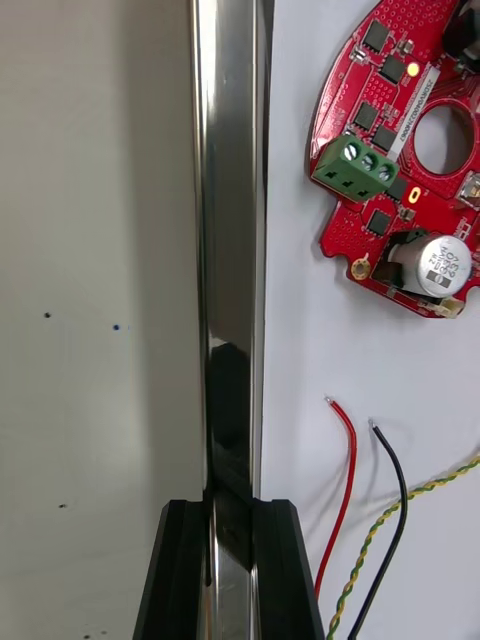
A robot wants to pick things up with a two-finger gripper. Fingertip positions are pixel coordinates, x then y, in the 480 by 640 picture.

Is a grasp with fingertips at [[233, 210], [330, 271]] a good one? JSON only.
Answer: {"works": false, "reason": "misses"}

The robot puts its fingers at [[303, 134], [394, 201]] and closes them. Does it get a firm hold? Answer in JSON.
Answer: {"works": true}

